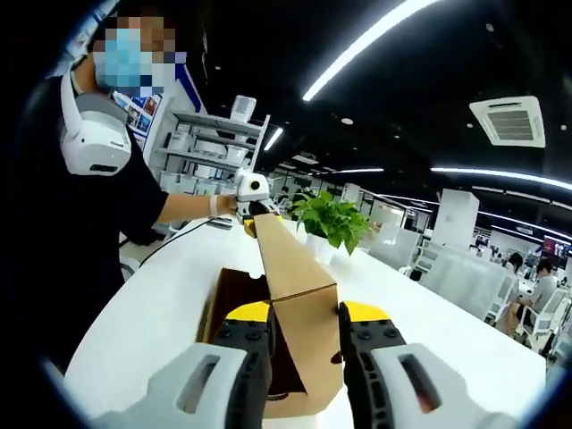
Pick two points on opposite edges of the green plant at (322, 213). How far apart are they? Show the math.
Real size: about 33.0 cm
Edge pixels: (299, 201), (362, 235)
Size in the image = sqrt((362 - 299)^2 + (235 - 201)^2) = 72 px
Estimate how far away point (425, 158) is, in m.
3.385
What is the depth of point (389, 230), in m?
1.766
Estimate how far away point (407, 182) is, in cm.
503.6
